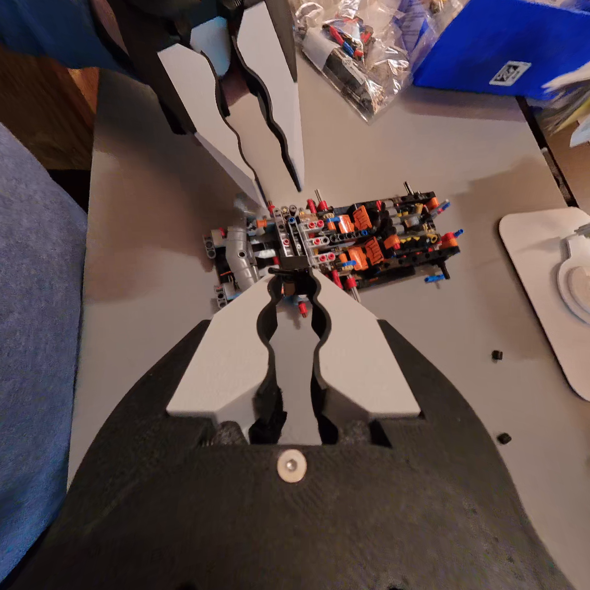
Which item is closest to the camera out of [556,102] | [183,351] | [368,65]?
[183,351]

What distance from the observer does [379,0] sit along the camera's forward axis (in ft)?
1.123

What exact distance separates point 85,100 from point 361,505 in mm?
714

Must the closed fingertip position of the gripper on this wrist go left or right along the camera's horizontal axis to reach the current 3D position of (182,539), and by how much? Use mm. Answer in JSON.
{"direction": "left", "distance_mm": 19}

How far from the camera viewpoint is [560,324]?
0.280m

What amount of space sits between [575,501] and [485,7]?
1.663 feet

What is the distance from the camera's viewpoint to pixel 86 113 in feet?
1.581

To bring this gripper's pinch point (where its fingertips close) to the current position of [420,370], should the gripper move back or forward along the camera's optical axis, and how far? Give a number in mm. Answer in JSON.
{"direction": "back", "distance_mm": 78}

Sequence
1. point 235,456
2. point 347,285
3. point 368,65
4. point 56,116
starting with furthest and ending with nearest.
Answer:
point 56,116 > point 368,65 > point 347,285 > point 235,456

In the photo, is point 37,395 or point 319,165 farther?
point 319,165

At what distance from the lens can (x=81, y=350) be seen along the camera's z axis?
19.0cm

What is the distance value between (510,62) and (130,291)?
550 millimetres

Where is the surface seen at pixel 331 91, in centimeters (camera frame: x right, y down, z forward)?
(4.7, -26.5, 32.1)

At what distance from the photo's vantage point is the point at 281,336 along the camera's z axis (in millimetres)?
221

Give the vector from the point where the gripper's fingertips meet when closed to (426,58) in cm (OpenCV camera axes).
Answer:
(17.0, -29.1, 16.8)

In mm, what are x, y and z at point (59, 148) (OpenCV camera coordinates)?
(-511, -317, 538)

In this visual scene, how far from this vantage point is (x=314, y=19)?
31.2cm

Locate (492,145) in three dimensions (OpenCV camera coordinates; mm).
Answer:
(282, -212, 352)

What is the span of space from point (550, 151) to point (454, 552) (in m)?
0.558

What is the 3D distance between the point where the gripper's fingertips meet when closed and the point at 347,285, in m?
0.086

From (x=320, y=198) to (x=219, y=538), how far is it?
0.242 m

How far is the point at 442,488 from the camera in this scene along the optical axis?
1.83 inches

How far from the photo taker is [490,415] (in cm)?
23.7

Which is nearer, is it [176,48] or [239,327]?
[239,327]

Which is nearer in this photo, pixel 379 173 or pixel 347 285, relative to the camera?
pixel 347 285

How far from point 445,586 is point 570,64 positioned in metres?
0.615

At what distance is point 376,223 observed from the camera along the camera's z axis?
23.4 centimetres
